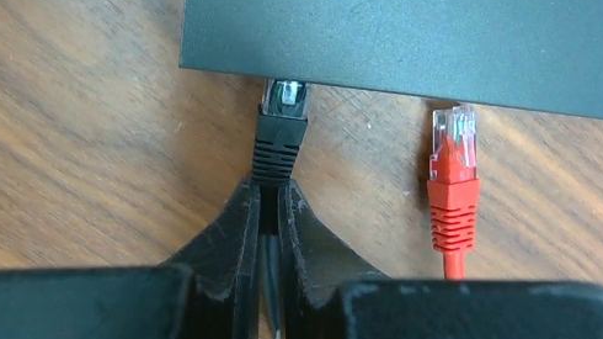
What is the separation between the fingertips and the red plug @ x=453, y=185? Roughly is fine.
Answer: about 5 cm
